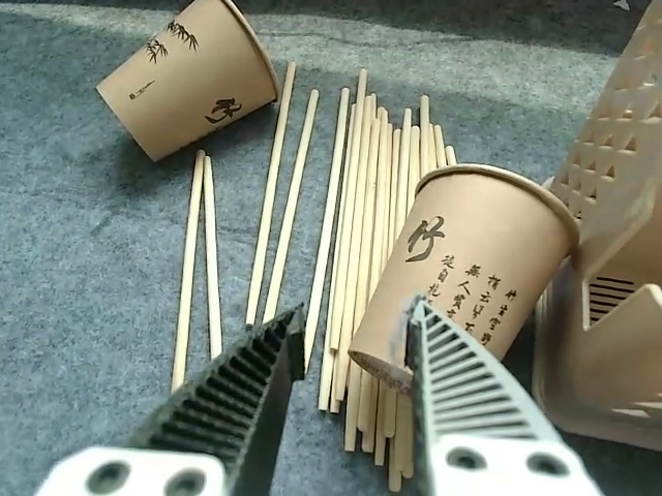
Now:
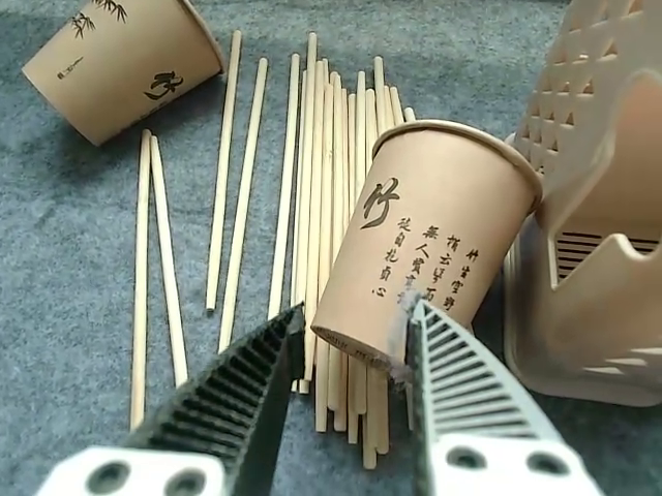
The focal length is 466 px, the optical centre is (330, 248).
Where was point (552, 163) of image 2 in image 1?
[590, 211]
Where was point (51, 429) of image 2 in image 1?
[91, 428]
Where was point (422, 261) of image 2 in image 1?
[463, 298]
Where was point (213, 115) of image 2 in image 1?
[264, 140]
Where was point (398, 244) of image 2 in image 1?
[441, 279]
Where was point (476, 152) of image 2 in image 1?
[519, 197]
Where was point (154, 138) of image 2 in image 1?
[208, 159]
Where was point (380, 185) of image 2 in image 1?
[425, 222]
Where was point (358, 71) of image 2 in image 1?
[404, 108]
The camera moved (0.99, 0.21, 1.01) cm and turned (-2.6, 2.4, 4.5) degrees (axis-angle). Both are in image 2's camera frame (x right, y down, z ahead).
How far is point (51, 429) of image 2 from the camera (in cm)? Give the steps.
In image 1: (91, 428)
Lens distortion: small
With the camera's turn undone = (91, 428) rotated by (2.6, -2.4, -4.5) degrees = (85, 427)
Disparity in x = 85 − 51 = 34 px
Pixels from centre = 85 − 330 = -245 px
Depth = (focal length × move right − pixels from centre × move ahead) ÷ disparity = (466 × 0.99 − (-245) × 1.01) ÷ 34 = (461.34 − (-247.45)) ÷ 34 = 708.79 ÷ 34 = 20.8 cm
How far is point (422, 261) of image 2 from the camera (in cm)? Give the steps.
In image 1: (463, 298)
Lens distortion: small
With the camera's turn undone = (463, 298) rotated by (2.6, -2.4, -4.5) degrees = (444, 267)
Disparity in x = 444 − 422 = 22 px
Pixels from centre = 444 − 330 = 114 px
Depth = (focal length × move right − pixels from centre × move ahead) ÷ disparity = (466 × 0.99 − 114 × 1.01) ÷ 22 = (461.34 − 115.14) ÷ 22 = 346.2 ÷ 22 = 15.7 cm
